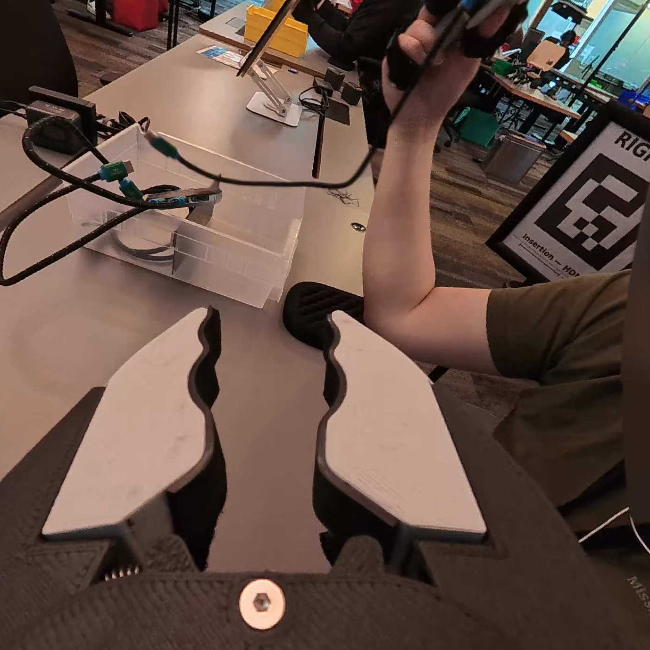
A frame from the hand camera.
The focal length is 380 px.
The framed sign seen at column 595, row 205 appears at a camera distance of 79.6 cm.
The estimated depth of the free green plug seen at column 164, row 145 from the camera is 51.2 cm.
As far as I can tell, the tablet stand seen at column 272, row 83 is 128.5 cm from the camera.
The spot at pixel column 193, row 475 sits 6.7 cm from the camera.
Out of the spot at pixel column 484, row 166 and the spot at pixel column 380, row 479, the one further from the camera is the spot at pixel column 484, row 166.
